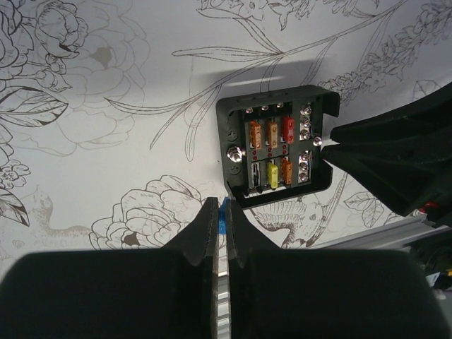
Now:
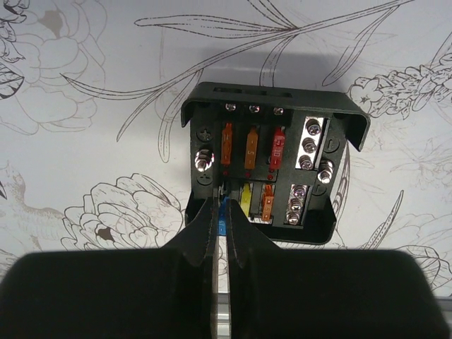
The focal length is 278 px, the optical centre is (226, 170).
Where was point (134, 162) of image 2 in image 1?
[164, 165]
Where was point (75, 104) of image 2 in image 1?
[115, 122]
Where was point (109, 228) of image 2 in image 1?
[135, 233]
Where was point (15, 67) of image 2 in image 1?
[60, 95]
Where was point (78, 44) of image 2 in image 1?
[123, 72]
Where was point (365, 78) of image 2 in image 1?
[323, 82]
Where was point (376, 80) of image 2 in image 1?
[329, 83]
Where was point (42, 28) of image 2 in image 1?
[92, 61]
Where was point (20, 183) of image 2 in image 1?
[48, 206]
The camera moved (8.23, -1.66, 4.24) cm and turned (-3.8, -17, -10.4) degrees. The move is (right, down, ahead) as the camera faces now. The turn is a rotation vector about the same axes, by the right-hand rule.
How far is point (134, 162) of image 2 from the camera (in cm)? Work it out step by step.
Same point in image 1: (164, 165)
Lens distortion: small
Without the rotation = (164, 165) rotated by (3.8, 17, 10.4) degrees = (251, 143)
Parallax in x = 251 - 134 = 117 px
Pixels from centre = 251 - 226 = 25 px
Depth = (focal length * move right - pixels from centre * move ahead) / parallax = (278 * 8.23 - 25 * 4.24) / 117 = (2287.94 - 106) / 117 = 2181.94 / 117 = 18.6 cm
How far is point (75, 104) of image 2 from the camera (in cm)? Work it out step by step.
Same point in image 1: (115, 122)
Lens distortion: small
Without the rotation = (115, 122) rotated by (3.8, 17, 10.4) degrees = (213, 95)
Parallax in x = 213 - 75 = 138 px
Pixels from centre = 213 - 226 = -13 px
Depth = (focal length * move right - pixels from centre * move ahead) / parallax = (278 * 8.23 - (-13) * 4.24) / 138 = (2287.94 - (-55.12)) / 138 = 2343.06 / 138 = 17.0 cm
